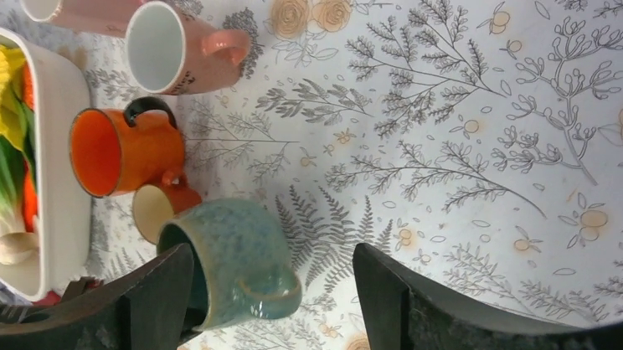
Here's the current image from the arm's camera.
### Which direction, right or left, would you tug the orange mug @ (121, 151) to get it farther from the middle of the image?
Left

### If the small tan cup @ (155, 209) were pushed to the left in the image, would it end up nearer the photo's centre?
No

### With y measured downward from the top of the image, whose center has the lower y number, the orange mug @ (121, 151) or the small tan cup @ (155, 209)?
The orange mug

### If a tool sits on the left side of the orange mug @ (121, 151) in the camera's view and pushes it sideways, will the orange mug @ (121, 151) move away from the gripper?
No

